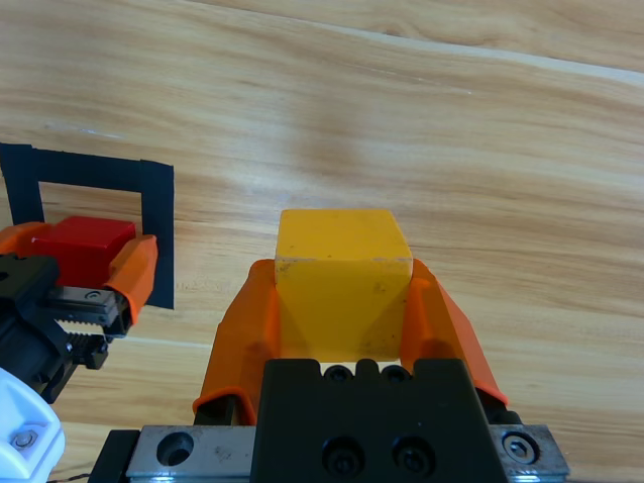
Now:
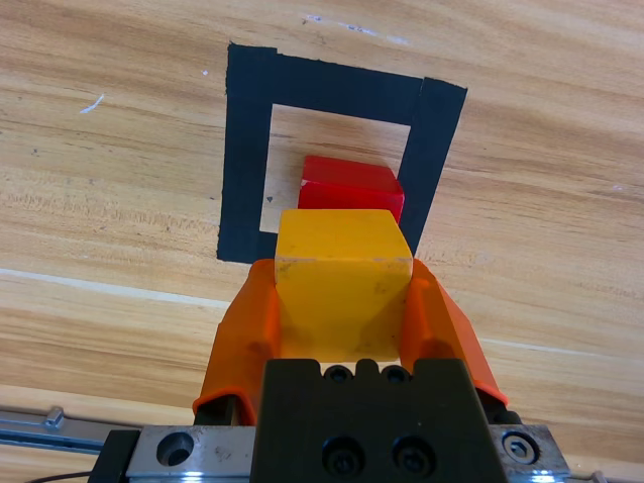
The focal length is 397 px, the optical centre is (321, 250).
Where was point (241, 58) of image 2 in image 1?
[8, 151]
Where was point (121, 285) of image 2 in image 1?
out of view
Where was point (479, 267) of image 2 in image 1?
[226, 292]
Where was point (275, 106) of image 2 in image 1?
[40, 183]
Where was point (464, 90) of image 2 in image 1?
[171, 166]
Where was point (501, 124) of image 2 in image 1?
[205, 188]
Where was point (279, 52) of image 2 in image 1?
[33, 147]
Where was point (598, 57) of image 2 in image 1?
[257, 141]
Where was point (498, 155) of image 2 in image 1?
[210, 209]
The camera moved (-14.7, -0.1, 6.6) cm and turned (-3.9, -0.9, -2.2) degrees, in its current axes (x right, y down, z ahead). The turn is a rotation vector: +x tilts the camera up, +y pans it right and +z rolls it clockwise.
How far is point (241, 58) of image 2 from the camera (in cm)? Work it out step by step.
In image 1: (8, 151)
Lens distortion: small
With the camera's turn undone = (8, 151) rotated by (3.9, 0.9, 2.2) degrees = (16, 111)
Shift in x = 16 − 241 = -225 px
Pixels from centre = 16 − 321 = -305 px
Depth = (focal length × move right − pixels from centre × move ahead) / shift = (397 × (-14.7) − (-305) × 6.6) / (-225) = (-5835.9 − (-2013)) / (-225) = -3822.9 / (-225) = 17.0 cm
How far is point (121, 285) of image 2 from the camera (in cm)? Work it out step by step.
In image 1: out of view, so can't triangulate
Depth ≈ 21.8 cm
